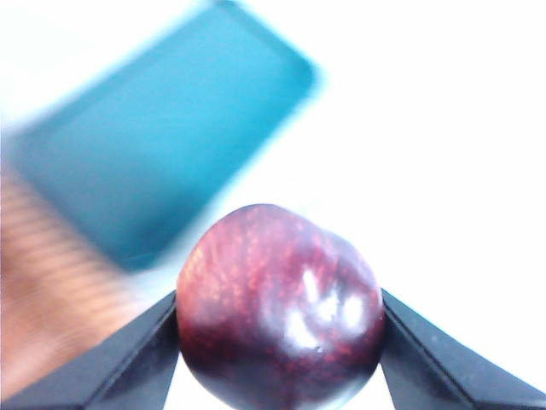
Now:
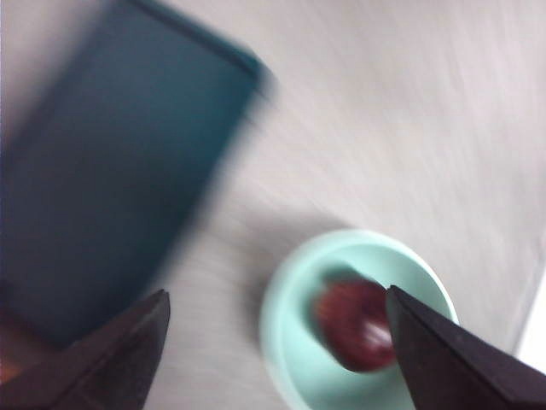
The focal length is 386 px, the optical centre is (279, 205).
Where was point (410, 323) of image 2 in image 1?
on the gripper
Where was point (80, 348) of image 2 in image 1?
on the gripper
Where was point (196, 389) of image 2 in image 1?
hidden
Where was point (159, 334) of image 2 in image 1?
on the gripper
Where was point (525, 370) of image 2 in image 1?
on the gripper
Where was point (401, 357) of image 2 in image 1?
on the gripper
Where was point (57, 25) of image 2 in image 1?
out of view
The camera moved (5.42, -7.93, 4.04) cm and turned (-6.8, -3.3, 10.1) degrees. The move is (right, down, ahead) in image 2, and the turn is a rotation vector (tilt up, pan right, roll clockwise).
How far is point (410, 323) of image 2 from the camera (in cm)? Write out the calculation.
In image 1: it moves with the camera, so can't triangulate
Estimated depth ≈ 10.1 cm
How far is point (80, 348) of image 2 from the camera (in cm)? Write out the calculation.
In image 1: it moves with the camera, so can't triangulate
Estimated depth ≈ 8.6 cm
